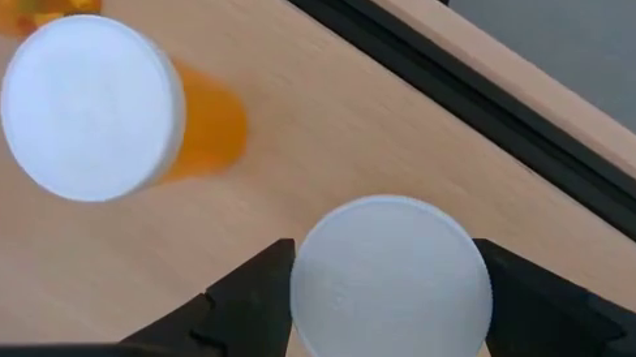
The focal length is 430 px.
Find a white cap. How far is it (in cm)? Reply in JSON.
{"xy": [91, 94], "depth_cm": 10.4}
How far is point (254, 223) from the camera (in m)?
0.172
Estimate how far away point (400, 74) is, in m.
0.167
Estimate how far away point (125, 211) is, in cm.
17.6
